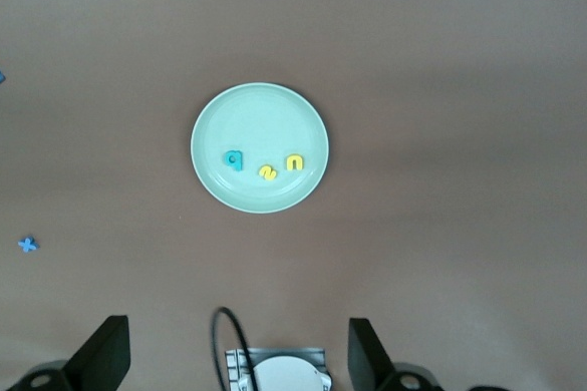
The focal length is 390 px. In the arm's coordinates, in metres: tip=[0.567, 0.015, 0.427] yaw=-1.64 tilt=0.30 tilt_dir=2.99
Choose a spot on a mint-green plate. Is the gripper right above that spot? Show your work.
Mint-green plate: pixel (262, 120)
Going straight down, the gripper lands at: (264, 108)
Gap right in the picture ≈ -0.003 m
Gap up in the picture ≈ -0.017 m
Picture right, in the arm's axes = (cos(yaw), sin(yaw)) = (cos(-1.64), sin(-1.64)) = (-0.069, -0.998)
Picture up, in the arm's axes = (-sin(yaw), cos(yaw)) = (0.998, -0.069)
Move = gap right · picture right + gap up · picture up = -0.003 · (-0.069, -0.998) + (-0.017) · (0.998, -0.069) = (-0.017, 0.004) m
New position = tip + move = (0.567, 0.015) + (-0.017, 0.004) = (0.550, 0.019) m
Distance to move = √((-0.017)² + 0.004²) = 0.017 m
Lined up (within 0.02 m)? 0.017 < 0.02, so yes
